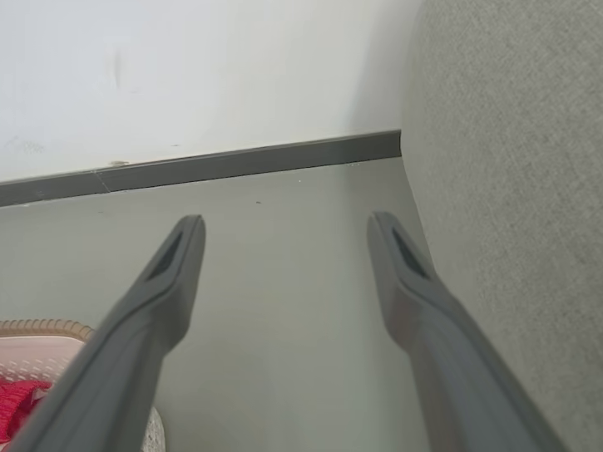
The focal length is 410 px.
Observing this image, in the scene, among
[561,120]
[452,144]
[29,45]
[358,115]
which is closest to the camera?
[561,120]

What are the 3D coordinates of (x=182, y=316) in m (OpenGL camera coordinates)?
(-0.025, -0.019, -0.087)

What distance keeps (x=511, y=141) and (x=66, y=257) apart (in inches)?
20.58

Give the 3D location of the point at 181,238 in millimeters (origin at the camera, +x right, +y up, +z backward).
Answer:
(-28, -3, -96)

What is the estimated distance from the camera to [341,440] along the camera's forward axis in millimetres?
377

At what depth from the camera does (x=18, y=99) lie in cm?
43.3

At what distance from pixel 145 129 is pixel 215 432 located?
13.65 inches

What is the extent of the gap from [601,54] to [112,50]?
40.2 cm

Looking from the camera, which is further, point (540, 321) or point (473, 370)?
point (540, 321)

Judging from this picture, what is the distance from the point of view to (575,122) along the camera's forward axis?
15.2 cm

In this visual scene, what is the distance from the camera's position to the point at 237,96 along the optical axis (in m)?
0.454

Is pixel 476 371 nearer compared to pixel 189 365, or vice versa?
pixel 476 371

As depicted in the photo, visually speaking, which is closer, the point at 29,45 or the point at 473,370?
the point at 473,370

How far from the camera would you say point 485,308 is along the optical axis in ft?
0.727

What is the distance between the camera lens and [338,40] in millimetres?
404

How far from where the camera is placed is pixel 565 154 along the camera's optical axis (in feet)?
0.511

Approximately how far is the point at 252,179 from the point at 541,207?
427mm

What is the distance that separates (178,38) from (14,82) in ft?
0.643

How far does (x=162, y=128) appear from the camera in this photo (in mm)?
486

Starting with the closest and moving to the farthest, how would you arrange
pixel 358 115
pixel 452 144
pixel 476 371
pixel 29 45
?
pixel 476 371 < pixel 452 144 < pixel 29 45 < pixel 358 115

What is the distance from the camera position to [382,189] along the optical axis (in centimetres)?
53.1

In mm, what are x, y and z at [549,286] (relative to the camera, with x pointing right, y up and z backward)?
(94, -23, -165)

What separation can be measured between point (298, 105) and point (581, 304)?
375 millimetres
